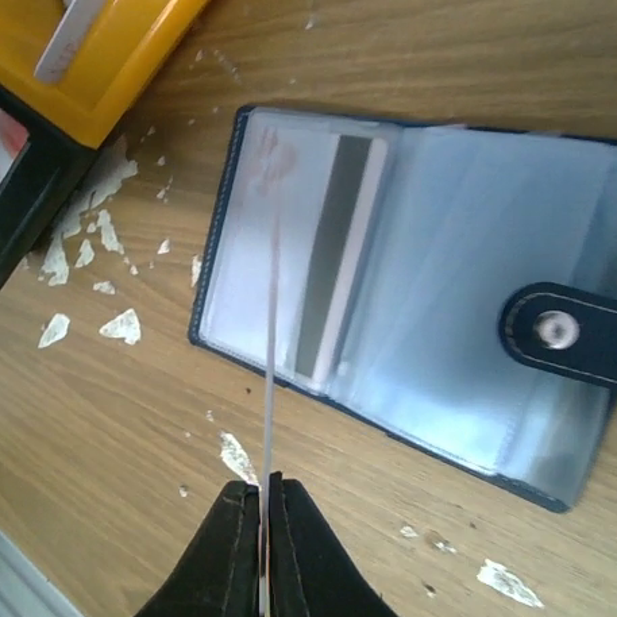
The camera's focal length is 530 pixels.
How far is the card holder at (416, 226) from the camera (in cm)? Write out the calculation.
Real span ≈ 9.8 cm
Edges: (363, 419), (477, 130)
Span in pixels = √((477 - 363)² + (419 - 130)²) = 311 px
Distance from the camera = focal length · real span / span in pixels = 530 · 9.8 / 311 = 16.7 cm
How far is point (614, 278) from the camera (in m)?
0.133
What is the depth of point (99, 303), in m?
0.288
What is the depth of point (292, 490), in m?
0.085
